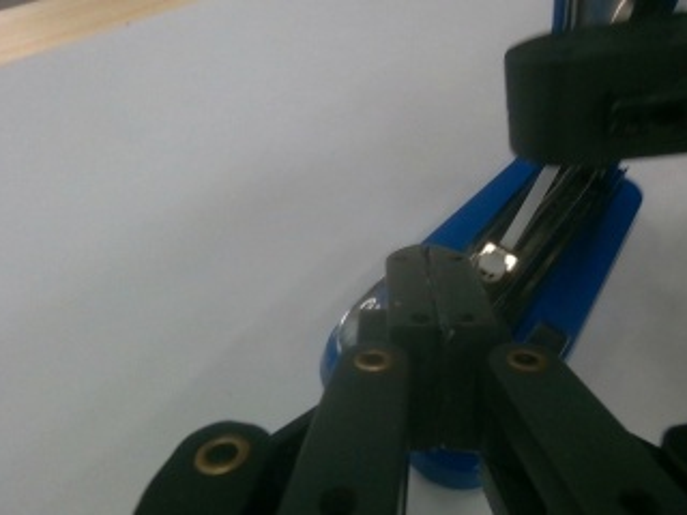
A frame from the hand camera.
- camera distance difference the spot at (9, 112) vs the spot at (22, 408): 0.073 m.
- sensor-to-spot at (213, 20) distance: 0.253 m.
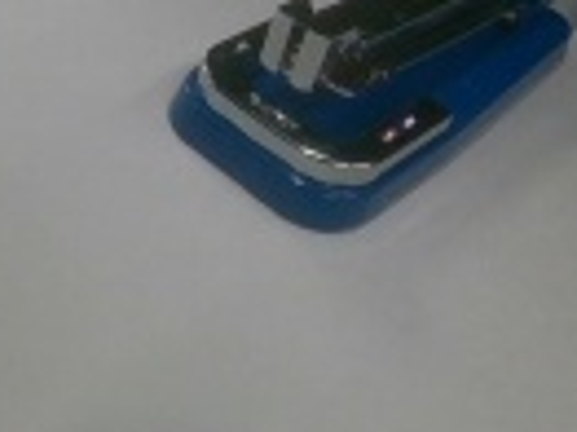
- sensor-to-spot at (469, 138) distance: 0.270 m.
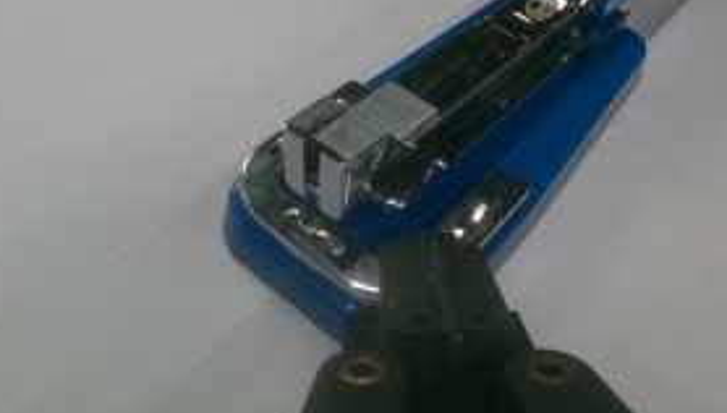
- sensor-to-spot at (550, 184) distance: 0.138 m.
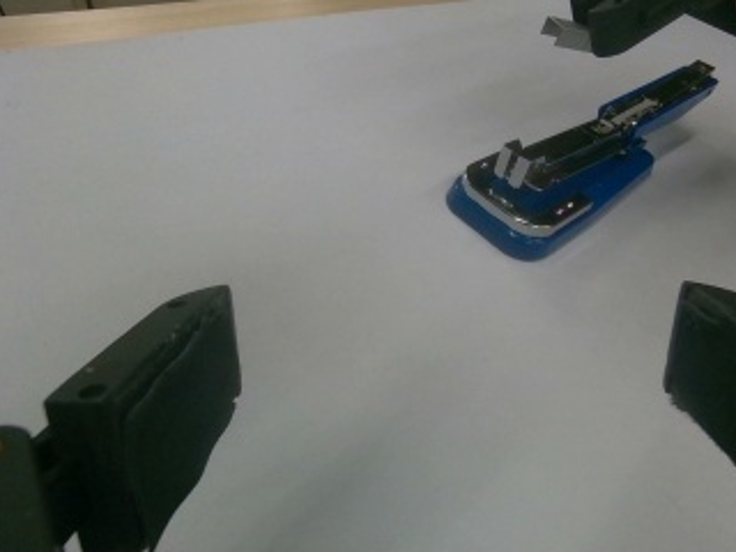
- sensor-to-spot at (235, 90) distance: 0.290 m.
